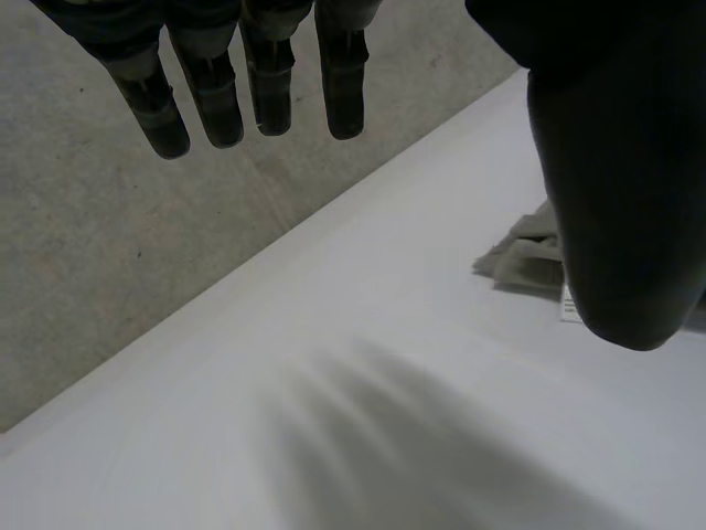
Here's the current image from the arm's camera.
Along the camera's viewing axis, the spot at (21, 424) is 23 inches out.
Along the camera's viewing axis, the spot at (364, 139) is 30 inches out.
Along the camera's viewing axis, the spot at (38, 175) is 22 inches out.
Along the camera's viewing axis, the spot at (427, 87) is 31 inches out.
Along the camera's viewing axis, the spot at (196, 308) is 26 inches out.
